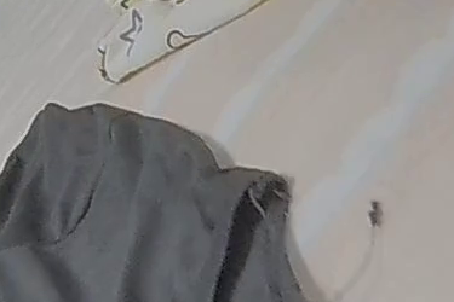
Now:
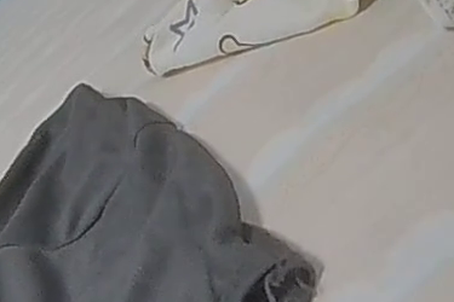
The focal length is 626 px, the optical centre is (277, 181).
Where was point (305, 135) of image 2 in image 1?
[257, 91]
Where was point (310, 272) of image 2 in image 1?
[283, 184]
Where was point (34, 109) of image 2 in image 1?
out of view
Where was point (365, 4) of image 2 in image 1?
out of view
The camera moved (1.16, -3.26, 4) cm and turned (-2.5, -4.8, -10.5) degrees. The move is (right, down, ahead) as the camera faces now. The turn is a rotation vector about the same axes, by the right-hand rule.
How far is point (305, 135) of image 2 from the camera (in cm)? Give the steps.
Same point in image 1: (257, 91)
Lens distortion: small
Without the rotation = (257, 91) rotated by (2.5, 4.8, 10.5) degrees = (329, 66)
Parallax in y = 66 - 135 = -69 px
Pixels from centre = 66 - 181 = -115 px
Depth = (focal length * move down - pixels from centre * move ahead) / parallax = (626 * (-3.26) - (-115) * 4) / (-69) = (-2040.76 - (-460)) / (-69) = -1580.76 / (-69) = 22.9 cm
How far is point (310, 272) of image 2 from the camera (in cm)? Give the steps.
Same point in image 1: (283, 184)
Lens distortion: small
Without the rotation = (283, 184) rotated by (2.5, 4.8, 10.5) degrees = (337, 163)
Parallax in y = 163 - 272 = -109 px
Pixels from centre = 163 - 181 = -18 px
Depth = (focal length * move down - pixels from centre * move ahead) / parallax = (626 * (-3.26) - (-18) * 4) / (-109) = (-2040.76 - (-72)) / (-109) = -1968.76 / (-109) = 18.1 cm
